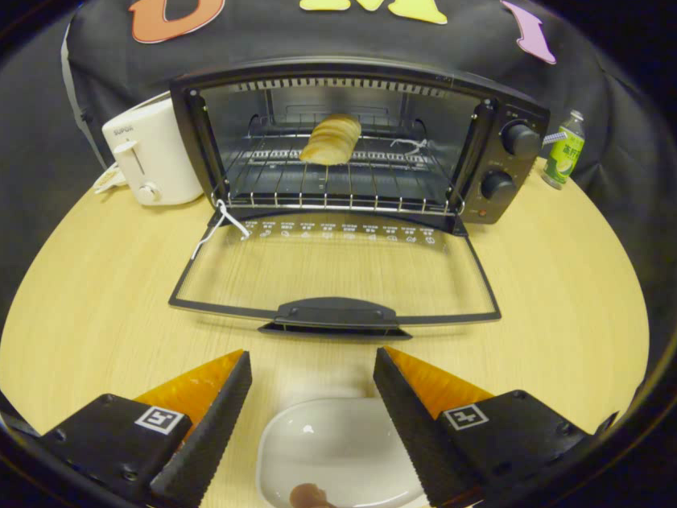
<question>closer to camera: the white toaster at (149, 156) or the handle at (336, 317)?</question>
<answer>handle</answer>
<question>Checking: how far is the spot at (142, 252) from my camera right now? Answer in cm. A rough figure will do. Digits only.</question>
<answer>25</answer>
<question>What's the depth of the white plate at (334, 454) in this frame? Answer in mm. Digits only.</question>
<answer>135</answer>
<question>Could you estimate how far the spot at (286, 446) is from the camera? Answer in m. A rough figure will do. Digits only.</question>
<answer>0.14</answer>
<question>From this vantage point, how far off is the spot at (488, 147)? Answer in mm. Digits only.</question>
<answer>190</answer>
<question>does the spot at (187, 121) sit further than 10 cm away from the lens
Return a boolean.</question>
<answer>True</answer>
